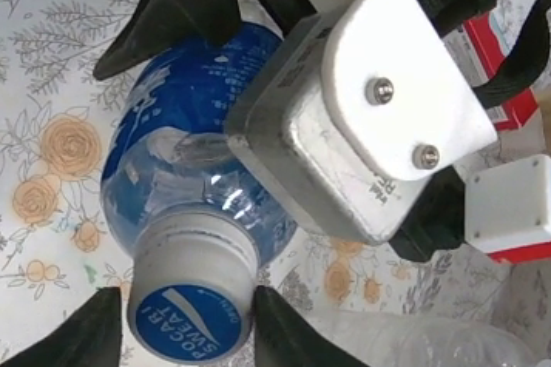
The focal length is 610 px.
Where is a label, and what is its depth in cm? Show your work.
Pixel: (185, 321)
Edges: (136, 323), (243, 323)
Apparent span = 243 - 136 = 107 px
Physical span: about 2.5 cm
Distance = focal length * physical span / apparent span = 610 * 2.5 / 107 = 14.3 cm
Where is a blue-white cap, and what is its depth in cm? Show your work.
Pixel: (196, 264)
Edges: (184, 363), (202, 211)
Apparent span = sqrt((202 - 184)^2 + (363 - 211)^2) = 153 px
Physical span: about 3.6 cm
Distance = focal length * physical span / apparent span = 610 * 3.6 / 153 = 14.4 cm
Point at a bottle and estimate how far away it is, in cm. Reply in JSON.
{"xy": [199, 225], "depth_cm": 14.5}
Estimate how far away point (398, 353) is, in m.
0.349
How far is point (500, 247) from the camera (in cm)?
13.1
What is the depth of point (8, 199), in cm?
36.2
